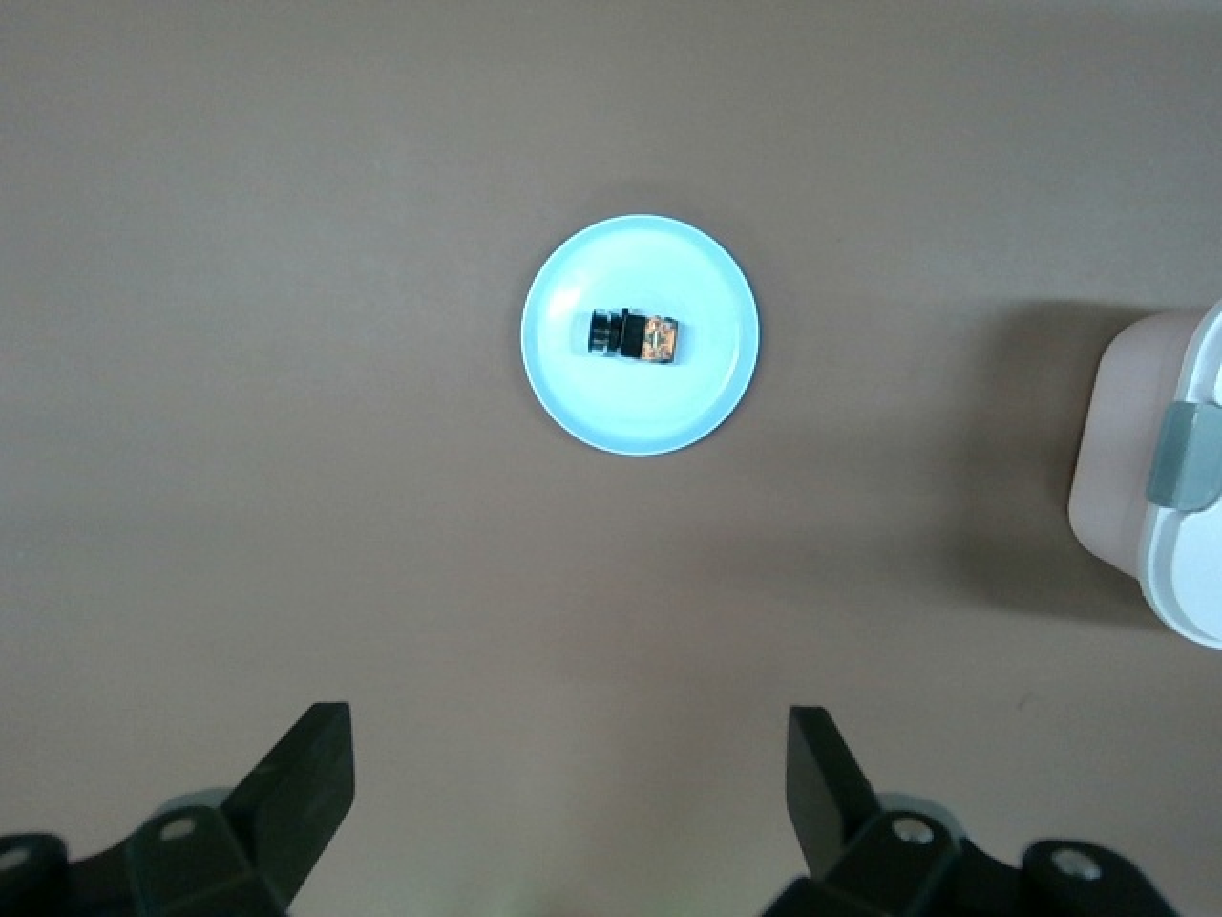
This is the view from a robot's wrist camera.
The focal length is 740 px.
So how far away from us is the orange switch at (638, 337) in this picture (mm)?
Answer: Roughly 561 millimeters.
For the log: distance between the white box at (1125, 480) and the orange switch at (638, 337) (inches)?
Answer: Roughly 14.0 inches.
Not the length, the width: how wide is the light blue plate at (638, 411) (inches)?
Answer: Roughly 7.3 inches.
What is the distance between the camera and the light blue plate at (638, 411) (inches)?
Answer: Roughly 23.6 inches.
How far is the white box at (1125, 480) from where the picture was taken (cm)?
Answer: Roughly 50.7 centimeters.
